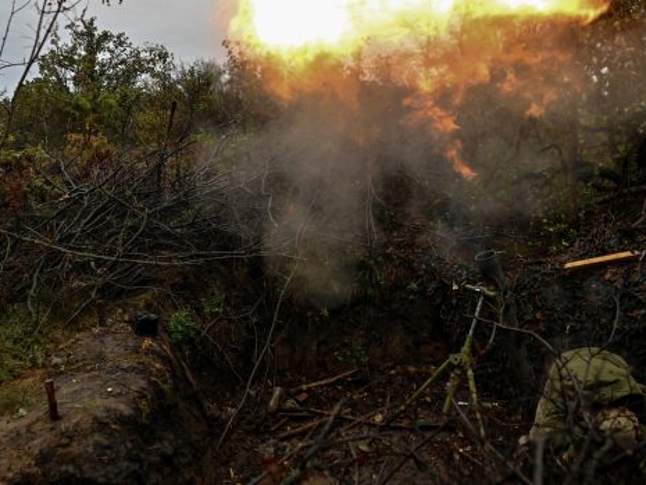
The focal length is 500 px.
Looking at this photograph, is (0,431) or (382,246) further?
(382,246)

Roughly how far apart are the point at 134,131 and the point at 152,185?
6795mm

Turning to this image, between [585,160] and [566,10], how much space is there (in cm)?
270

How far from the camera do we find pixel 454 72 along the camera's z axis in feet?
28.8

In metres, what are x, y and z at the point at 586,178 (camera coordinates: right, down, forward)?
(4.59, -1.11, 8.54)

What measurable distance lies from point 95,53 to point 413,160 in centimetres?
1316

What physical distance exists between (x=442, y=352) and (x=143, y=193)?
4.83 metres

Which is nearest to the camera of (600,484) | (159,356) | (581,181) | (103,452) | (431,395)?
(600,484)

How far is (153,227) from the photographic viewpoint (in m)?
6.71

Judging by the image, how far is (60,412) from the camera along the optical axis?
3828mm

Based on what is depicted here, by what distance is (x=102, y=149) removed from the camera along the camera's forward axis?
919 cm

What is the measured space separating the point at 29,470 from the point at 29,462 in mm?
74

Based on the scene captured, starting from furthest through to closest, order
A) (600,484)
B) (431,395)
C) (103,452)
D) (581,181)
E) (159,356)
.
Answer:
(581,181), (431,395), (159,356), (103,452), (600,484)

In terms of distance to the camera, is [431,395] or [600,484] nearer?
[600,484]

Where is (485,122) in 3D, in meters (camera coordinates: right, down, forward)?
(3.06, -2.25, 9.28)

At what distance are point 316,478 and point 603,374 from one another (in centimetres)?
296

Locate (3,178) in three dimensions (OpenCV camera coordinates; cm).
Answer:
(-418, -84, 665)

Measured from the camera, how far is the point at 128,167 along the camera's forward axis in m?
7.06

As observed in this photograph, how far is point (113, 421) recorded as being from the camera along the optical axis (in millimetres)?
3798

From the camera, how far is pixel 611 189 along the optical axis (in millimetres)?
8012

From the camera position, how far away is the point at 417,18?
27.1 feet

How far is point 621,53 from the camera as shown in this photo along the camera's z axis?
8.37 meters
